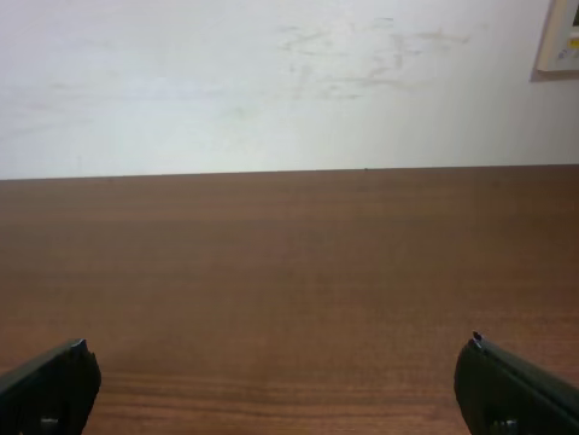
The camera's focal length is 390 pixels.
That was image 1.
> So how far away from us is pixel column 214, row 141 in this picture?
23.8 inches
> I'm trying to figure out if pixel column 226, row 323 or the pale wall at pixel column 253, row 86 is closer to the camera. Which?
Pixel column 226, row 323
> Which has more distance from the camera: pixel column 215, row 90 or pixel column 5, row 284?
Pixel column 215, row 90
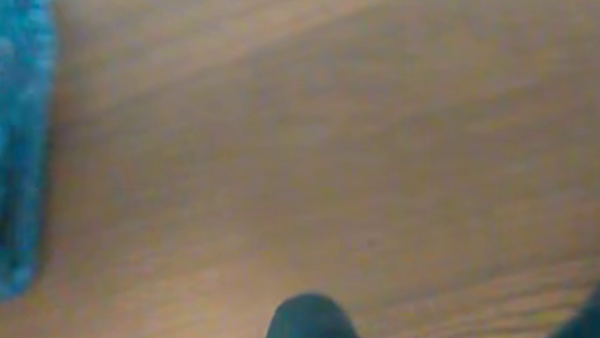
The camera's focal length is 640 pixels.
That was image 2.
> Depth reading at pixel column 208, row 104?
20.7 inches
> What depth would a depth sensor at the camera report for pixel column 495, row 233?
15.3 inches
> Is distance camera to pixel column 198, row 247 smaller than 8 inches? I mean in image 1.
No
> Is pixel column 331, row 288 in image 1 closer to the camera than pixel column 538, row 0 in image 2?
Yes
